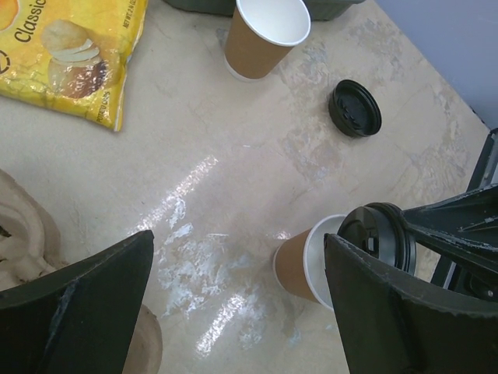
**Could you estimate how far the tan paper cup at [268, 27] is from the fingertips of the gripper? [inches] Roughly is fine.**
Roughly 11in.

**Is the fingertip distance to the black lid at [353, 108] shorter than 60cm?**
Yes.

